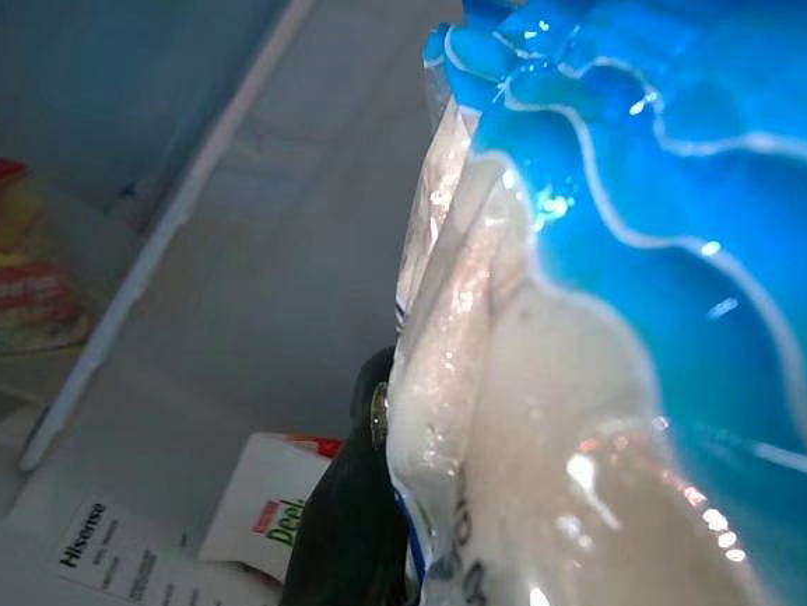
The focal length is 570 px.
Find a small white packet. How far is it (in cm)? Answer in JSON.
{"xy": [274, 476], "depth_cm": 22.9}
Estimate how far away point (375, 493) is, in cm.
6.6
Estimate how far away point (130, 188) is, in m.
0.369
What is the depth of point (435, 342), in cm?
6.6
